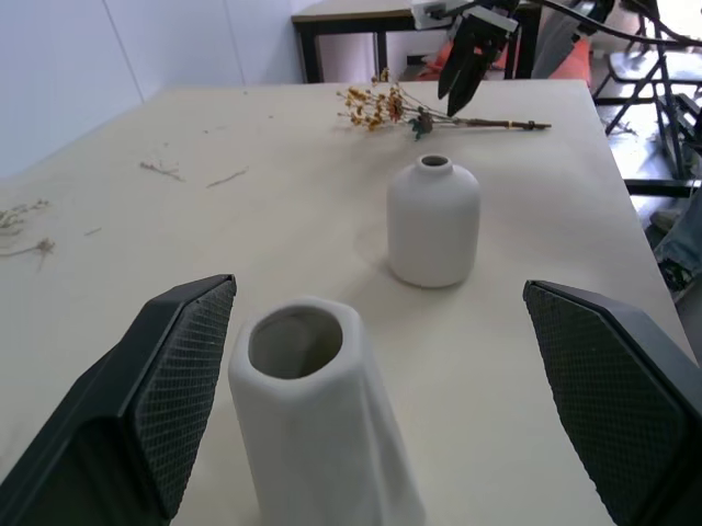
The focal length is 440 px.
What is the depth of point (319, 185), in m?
0.464
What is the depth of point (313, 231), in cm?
39.0
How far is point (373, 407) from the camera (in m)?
0.142
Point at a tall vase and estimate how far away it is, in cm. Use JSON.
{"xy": [317, 426], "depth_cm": 13.1}
